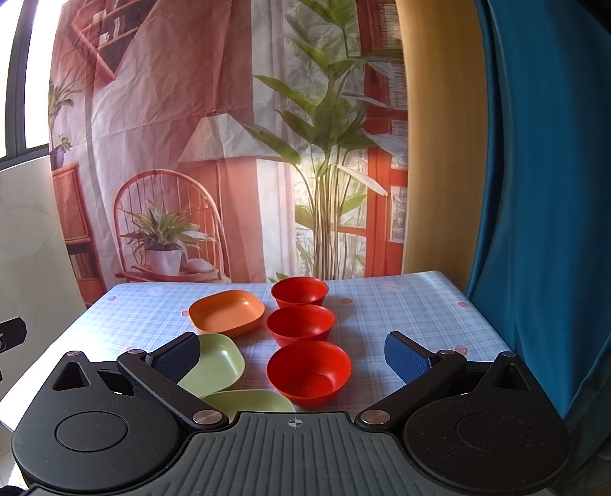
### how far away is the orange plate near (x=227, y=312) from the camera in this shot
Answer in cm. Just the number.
62

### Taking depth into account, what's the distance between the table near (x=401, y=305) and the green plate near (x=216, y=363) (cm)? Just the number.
40

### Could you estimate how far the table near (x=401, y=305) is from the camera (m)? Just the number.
0.59

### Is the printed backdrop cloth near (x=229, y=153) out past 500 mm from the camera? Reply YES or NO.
YES

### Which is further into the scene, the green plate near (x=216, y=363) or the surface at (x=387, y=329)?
surface at (x=387, y=329)

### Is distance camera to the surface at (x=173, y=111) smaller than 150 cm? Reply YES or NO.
YES

